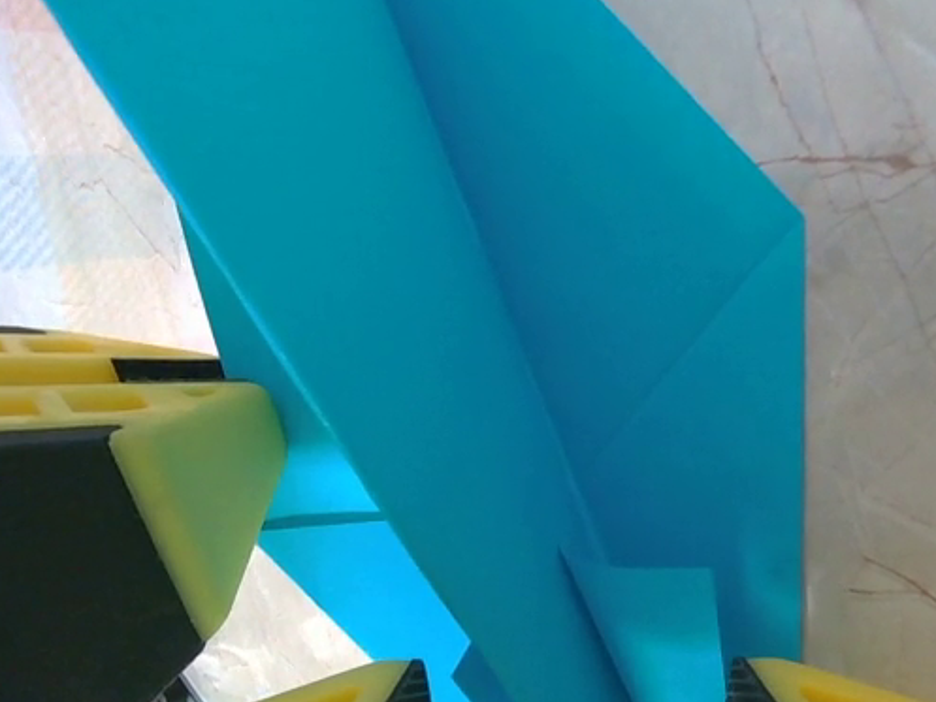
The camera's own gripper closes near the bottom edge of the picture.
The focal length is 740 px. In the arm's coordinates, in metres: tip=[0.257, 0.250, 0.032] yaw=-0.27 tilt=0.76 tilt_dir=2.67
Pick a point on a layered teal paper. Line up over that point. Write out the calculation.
Layered teal paper: pixel (505, 279)
Going straight down, the gripper lands at: (647, 646)
Offset right in the image ≈ -0.032 m
Offset up in the image ≈ 0.047 m
Image right, in the arm's axes = (cos(yaw), sin(yaw)) = (cos(-0.27), sin(-0.27)) = (0.964, -0.267)
Image up, in the arm's axes = (-sin(yaw), cos(yaw)) = (0.267, 0.964)
Move = offset right × image right + offset up × image up = -0.032 × (0.964, -0.267) + 0.047 × (0.267, 0.964) = (-0.018, 0.054) m
Target = tip + move = (0.257, 0.250) + (-0.018, 0.054) = (0.239, 0.304) m
Length of the move = √((-0.018)² + 0.054²) = 0.057 m
Lined up before the move (within 0.02 m)? 0.057 ≥ 0.02, so no
